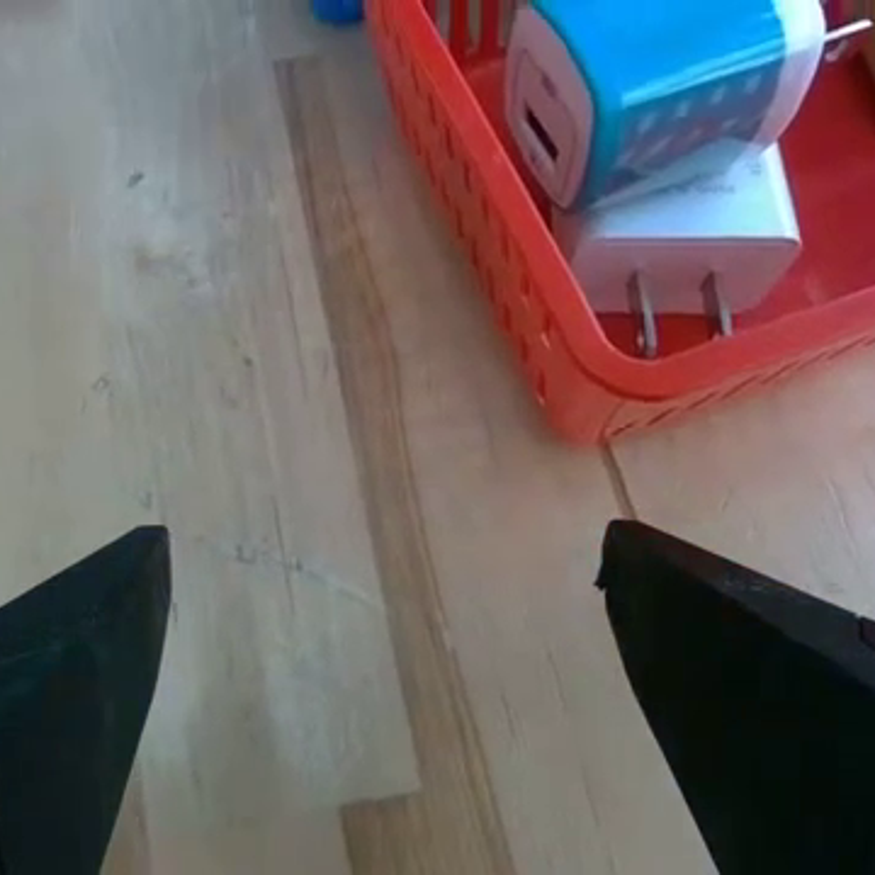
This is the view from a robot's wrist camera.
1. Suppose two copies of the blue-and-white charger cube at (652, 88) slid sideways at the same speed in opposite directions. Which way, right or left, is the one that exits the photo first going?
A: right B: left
A
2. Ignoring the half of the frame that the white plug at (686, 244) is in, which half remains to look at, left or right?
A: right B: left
B
